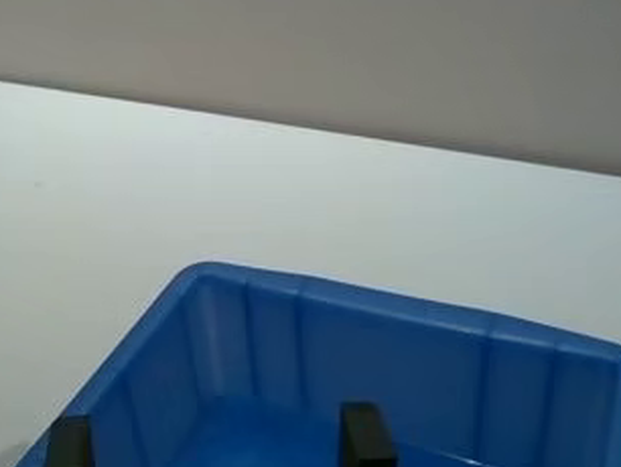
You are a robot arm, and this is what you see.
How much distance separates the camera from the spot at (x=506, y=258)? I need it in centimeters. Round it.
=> 46 cm.
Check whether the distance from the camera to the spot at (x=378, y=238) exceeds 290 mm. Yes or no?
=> Yes.
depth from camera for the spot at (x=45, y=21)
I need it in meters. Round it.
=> 0.65 m.
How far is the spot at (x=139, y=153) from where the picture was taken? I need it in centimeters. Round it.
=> 57 cm.
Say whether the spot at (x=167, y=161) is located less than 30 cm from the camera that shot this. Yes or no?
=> No.
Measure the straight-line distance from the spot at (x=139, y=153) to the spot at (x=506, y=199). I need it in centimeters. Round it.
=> 25 cm.
